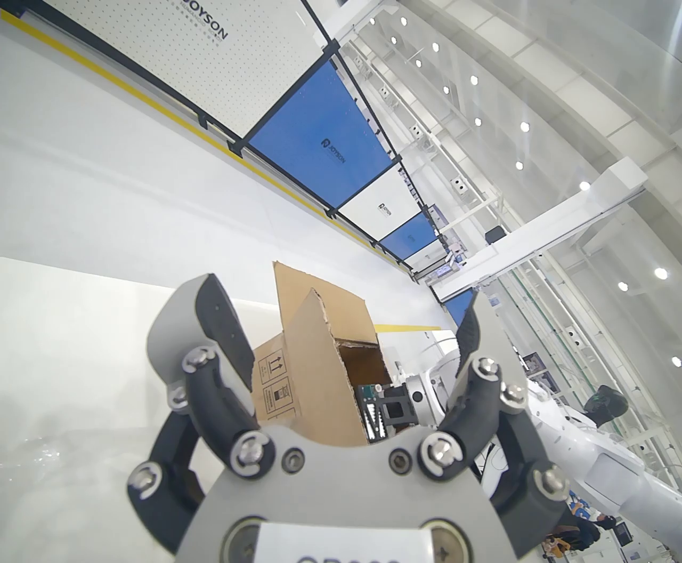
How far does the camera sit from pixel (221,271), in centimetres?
~133.0 centimetres.
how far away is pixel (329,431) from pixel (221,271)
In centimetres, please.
~130.2 centimetres.
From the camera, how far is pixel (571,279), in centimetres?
~715.3 centimetres.
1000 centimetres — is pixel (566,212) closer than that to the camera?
Yes.
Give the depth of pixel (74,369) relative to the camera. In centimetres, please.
~26.8 centimetres.
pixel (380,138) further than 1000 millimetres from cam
Yes.
